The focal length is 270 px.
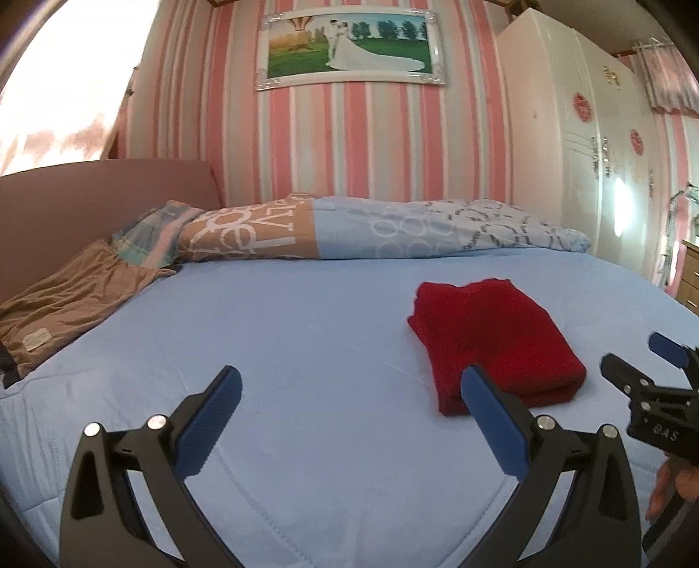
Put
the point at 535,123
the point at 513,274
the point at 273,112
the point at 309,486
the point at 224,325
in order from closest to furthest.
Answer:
the point at 309,486 < the point at 224,325 < the point at 513,274 < the point at 535,123 < the point at 273,112

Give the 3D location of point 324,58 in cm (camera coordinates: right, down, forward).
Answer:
(-17.7, -160.0, 137.7)

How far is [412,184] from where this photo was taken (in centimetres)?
173.5

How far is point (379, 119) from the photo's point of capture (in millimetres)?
1576

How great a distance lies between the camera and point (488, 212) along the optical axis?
3.592 feet

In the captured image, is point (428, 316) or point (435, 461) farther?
point (428, 316)

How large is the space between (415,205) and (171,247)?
1063mm

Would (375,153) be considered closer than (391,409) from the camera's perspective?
No

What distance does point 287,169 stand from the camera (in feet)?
5.62

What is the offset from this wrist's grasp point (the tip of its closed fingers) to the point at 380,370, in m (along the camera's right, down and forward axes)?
(0.041, 0.078, 0.223)

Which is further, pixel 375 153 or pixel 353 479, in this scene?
pixel 375 153

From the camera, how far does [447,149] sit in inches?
64.28

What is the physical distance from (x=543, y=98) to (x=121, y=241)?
2.38 m

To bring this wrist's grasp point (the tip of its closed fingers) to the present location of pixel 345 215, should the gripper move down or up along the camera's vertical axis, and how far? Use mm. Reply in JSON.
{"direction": "up", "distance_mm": 286}

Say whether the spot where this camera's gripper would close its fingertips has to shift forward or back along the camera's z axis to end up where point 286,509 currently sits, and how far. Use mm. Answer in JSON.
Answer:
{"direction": "forward", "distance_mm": 32}

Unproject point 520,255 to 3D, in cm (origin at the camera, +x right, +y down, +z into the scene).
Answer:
(64.4, -11.9, 87.2)

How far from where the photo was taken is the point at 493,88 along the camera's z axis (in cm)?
140.7

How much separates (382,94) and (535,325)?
1.82 meters

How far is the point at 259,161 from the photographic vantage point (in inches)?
66.41

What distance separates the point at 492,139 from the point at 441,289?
1835mm

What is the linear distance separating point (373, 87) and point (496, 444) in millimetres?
2011

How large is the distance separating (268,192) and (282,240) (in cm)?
107.6

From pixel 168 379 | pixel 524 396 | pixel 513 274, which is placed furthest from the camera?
pixel 513 274

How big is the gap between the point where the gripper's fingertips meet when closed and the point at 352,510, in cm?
15.3

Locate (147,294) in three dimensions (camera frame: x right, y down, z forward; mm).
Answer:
(-610, 21, 642)

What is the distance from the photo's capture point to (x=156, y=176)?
1.09 metres

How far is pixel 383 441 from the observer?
23.9 cm
